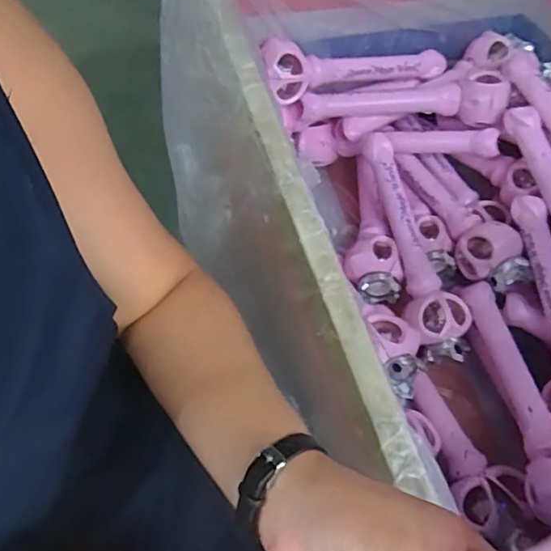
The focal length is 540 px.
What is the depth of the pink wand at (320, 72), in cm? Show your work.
Opposite edges: (261, 54), (446, 68)
Real span ≈ 29.1 cm
Apparent span = √((446 − 261)² + (68 − 54)²) = 186 px
Distance from the camera = focal length × real span ÷ apparent span = 540 × 29.1 ÷ 186 = 84.5 cm
